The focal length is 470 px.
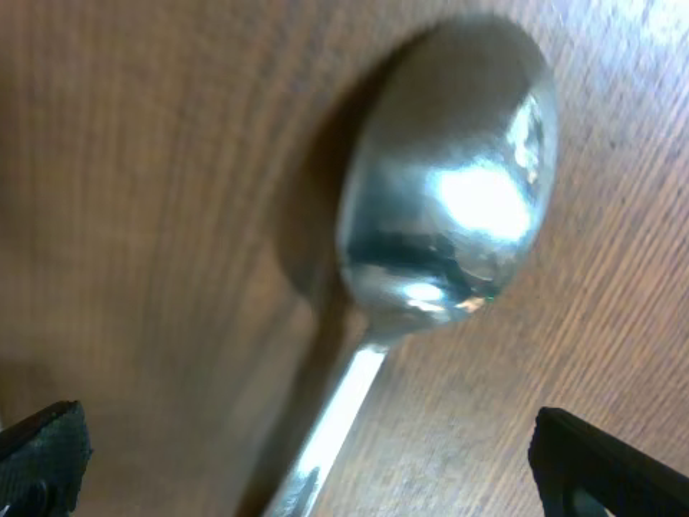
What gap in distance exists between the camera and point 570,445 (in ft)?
0.28

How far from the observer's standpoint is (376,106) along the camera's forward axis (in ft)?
0.30

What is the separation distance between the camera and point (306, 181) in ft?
0.34

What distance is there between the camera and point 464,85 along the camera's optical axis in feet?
0.29

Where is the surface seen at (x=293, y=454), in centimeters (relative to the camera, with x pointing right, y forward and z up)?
(-1.5, 13.6, -5.8)

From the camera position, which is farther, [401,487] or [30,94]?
[401,487]

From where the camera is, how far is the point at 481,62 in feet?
0.30

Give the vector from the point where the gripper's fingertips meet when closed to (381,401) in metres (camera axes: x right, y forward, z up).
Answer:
(0.018, 0.037, -0.005)

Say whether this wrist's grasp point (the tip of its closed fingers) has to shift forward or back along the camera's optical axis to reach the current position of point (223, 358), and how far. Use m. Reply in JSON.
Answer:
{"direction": "forward", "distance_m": 0.024}

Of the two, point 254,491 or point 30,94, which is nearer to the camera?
point 30,94

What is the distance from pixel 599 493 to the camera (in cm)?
7.8

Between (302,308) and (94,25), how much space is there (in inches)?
2.93

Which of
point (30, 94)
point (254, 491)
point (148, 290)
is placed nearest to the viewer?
point (30, 94)

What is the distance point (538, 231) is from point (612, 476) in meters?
0.06

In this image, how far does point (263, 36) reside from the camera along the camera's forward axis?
8.9 cm

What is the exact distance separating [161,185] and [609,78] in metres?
0.10

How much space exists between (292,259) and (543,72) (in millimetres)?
66

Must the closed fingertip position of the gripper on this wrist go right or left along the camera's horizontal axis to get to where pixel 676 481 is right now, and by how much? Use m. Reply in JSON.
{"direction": "right", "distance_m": 0.053}

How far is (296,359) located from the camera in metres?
0.12

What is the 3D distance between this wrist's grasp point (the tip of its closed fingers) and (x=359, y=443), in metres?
0.05

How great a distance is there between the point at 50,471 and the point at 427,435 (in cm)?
9.9

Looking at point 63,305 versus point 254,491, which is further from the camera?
point 254,491

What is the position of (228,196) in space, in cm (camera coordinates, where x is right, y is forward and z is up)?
(-2.6, 10.2, 1.4)

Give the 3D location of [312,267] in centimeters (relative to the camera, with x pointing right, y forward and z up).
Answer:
(-0.8, 11.1, -0.2)

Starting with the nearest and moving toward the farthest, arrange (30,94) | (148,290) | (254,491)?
(30,94) < (148,290) < (254,491)

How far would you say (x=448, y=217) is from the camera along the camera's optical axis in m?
0.09

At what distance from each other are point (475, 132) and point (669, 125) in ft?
0.17
